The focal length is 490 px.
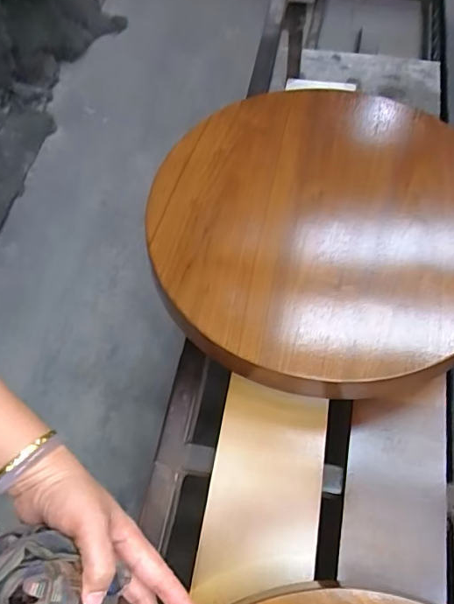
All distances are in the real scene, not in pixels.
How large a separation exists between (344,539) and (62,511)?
269mm

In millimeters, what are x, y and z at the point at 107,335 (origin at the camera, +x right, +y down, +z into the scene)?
(-329, 96, 1370)

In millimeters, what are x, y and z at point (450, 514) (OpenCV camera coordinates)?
(228, 218, 473)

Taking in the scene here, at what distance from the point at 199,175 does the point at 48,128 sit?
1.412 metres

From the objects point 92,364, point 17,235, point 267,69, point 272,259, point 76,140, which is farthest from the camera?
point 76,140

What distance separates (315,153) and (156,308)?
2.823 ft

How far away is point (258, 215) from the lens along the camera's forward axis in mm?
560

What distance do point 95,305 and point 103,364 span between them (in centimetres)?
19.0

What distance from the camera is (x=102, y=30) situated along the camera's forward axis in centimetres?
192.4

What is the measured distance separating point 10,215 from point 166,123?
64.3cm

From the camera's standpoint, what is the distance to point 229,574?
45.1 centimetres

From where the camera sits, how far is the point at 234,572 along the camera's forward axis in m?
0.451

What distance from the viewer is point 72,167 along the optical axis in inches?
67.92

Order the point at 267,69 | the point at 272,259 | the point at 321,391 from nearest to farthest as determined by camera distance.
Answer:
the point at 321,391 → the point at 272,259 → the point at 267,69

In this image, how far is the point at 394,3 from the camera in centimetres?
168.2

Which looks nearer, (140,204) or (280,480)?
(280,480)

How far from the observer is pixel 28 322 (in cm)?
141.6

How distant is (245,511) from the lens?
1.577 feet

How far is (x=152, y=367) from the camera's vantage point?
1.280m

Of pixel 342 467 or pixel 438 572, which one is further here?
pixel 342 467

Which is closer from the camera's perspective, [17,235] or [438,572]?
[438,572]

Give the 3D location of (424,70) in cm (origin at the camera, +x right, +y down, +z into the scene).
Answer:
(47.4, -55.2, 118.0)

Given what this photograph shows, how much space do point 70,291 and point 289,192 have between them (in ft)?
3.384
